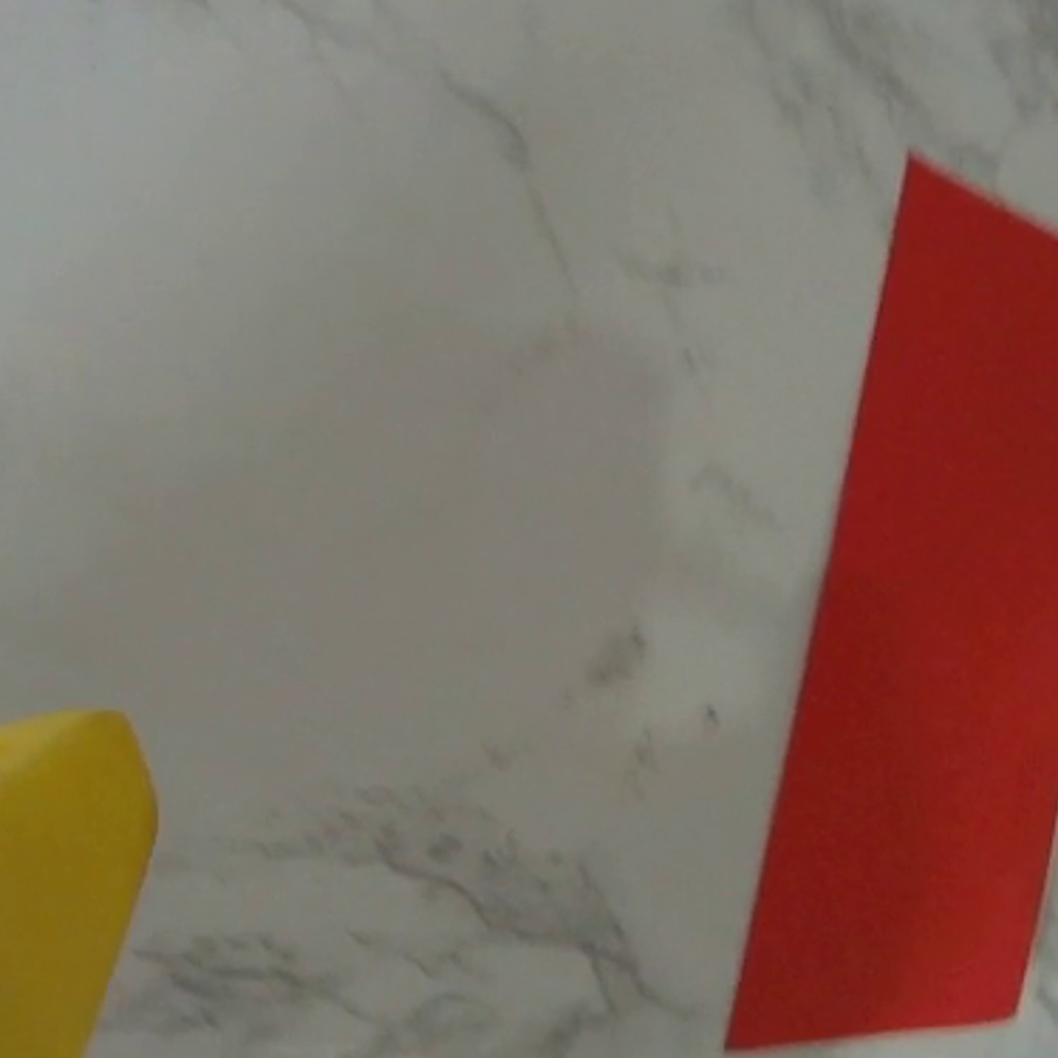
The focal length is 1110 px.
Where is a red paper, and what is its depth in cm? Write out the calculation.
Pixel: (926, 765)
Opposite edges: (872, 1030), (1037, 227)
Span in the image = √((1037 − 872)² + (1030 − 227)²) = 820 px
Physical span ≈ 19.5 cm
Distance from the camera = focal length × physical span / span in the image = 1110 × 19.5 / 820 = 26.4 cm
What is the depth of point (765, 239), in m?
0.220
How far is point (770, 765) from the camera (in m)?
0.230
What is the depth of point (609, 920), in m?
0.208
